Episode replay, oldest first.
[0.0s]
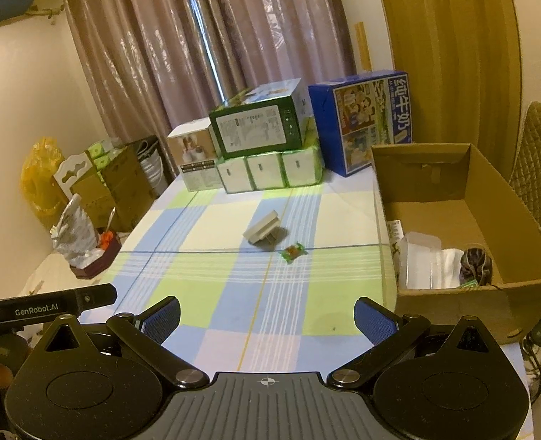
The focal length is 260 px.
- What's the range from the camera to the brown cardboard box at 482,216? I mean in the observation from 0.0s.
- 37.9 cm
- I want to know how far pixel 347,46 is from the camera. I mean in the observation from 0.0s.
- 122.8 cm
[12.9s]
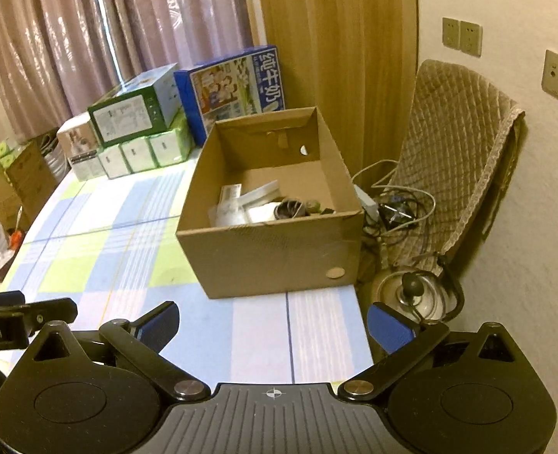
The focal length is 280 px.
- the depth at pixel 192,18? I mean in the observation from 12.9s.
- 123.3 cm
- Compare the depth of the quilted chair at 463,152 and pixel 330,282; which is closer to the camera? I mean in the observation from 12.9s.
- Pixel 330,282
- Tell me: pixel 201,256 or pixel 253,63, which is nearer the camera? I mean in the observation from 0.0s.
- Pixel 201,256
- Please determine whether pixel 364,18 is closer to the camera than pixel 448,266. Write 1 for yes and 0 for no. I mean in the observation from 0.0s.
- 0
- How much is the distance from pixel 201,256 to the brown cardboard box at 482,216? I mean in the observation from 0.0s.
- 55.6 cm
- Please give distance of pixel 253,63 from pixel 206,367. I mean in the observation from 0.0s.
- 153.9 cm
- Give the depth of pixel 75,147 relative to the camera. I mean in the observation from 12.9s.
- 66.9 cm
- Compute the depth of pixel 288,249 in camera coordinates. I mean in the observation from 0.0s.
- 47.5 cm
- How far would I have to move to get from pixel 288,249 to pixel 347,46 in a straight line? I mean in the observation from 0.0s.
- 133.2 cm
